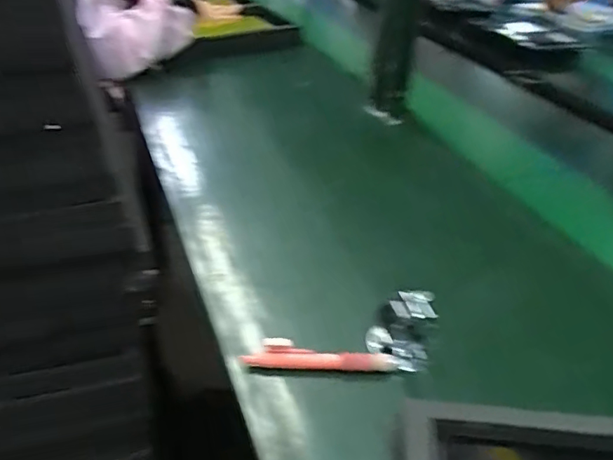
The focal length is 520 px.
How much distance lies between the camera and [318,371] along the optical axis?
0.427 metres

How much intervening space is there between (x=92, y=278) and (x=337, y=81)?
51.1 centimetres

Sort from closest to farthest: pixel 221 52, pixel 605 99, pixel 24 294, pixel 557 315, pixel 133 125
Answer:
pixel 557 315
pixel 24 294
pixel 133 125
pixel 221 52
pixel 605 99

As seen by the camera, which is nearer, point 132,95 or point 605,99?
point 132,95

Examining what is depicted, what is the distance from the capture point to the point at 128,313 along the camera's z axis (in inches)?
32.27

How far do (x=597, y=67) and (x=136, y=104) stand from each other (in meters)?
1.026

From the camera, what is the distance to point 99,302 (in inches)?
31.17

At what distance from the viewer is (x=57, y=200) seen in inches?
26.68

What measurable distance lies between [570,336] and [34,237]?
644mm

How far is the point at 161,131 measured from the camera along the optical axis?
785 mm

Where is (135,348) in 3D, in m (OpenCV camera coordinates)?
(-0.279, 0.193, 0.855)

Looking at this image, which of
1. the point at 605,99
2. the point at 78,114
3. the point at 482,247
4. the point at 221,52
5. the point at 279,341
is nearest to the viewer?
the point at 279,341

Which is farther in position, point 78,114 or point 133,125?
point 133,125

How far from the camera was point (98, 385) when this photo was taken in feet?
2.829

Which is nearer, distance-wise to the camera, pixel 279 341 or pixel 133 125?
pixel 279 341

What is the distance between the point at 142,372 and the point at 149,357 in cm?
2.9

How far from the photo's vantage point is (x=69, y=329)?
2.638ft

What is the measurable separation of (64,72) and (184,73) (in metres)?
0.457

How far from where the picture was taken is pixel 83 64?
957mm

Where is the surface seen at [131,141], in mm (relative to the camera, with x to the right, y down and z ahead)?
(-311, -158, 932)

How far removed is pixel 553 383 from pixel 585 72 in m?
1.020

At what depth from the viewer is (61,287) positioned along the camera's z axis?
75.6 cm

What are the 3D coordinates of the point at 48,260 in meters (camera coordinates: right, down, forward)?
(-0.352, 0.041, 0.715)
